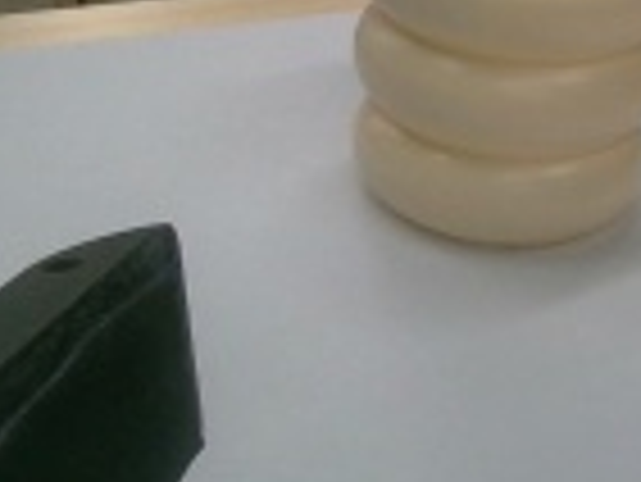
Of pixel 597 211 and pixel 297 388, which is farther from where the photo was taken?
pixel 597 211

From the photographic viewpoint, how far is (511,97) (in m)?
0.281

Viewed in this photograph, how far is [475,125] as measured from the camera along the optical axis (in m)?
0.289

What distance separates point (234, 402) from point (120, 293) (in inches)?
7.26

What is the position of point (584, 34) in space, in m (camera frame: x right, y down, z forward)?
(0.074, -0.058, 0.268)

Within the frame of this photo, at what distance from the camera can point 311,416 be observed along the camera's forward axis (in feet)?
0.841

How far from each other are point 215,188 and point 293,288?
0.064 metres

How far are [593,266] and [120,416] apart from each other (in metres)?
0.248

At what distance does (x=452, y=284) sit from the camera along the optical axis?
0.301 metres

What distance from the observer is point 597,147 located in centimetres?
29.7

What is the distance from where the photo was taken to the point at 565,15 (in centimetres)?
26.5

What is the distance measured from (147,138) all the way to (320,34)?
12.0 cm

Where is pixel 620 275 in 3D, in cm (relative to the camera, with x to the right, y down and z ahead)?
(9.5, 1.1, 30.3)

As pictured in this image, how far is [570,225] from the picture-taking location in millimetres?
304

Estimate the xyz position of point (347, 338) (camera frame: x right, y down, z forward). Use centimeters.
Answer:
(0.9, 2.7, 28.1)

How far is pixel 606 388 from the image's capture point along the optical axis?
0.259 m

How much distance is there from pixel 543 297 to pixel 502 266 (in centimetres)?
2.0

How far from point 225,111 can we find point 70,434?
0.330 meters

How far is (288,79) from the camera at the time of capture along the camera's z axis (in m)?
0.423
